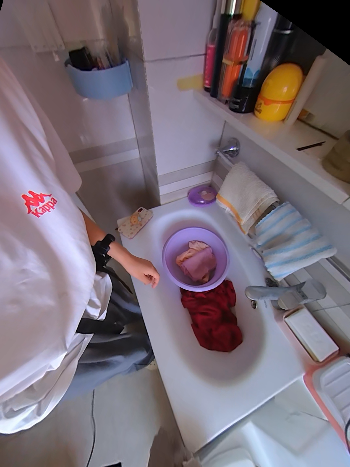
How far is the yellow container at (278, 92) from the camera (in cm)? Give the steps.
Endpoints: (291, 63), (265, 121)
Real span ≈ 12.4 cm
Span in the image = √((291 - 265)² + (121 - 63)²) = 64 px
Focal length ≈ 160 px
Depth = focal length × real span / span in the image = 160 × 12.4 / 64 = 31.0 cm
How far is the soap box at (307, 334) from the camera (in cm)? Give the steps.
Endpoints: (287, 311), (326, 360)
Real span ≈ 17.2 cm
Span in the image = √((326 - 287)² + (360 - 311)²) = 63 px
Depth = focal length × real span / span in the image = 160 × 17.2 / 63 = 43.7 cm
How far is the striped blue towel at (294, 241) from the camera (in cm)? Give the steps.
Endpoints: (270, 211), (313, 263)
Real span ≈ 16.1 cm
Span in the image = √((313 - 270)² + (263 - 211)²) = 67 px
Depth = focal length × real span / span in the image = 160 × 16.1 / 67 = 38.4 cm
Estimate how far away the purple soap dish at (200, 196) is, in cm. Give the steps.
Endpoints: (187, 195), (216, 195)
Real span ≈ 13.1 cm
Span in the image = 216 - 187 = 29 px
Depth = focal length × real span / span in the image = 160 × 13.1 / 29 = 72.3 cm
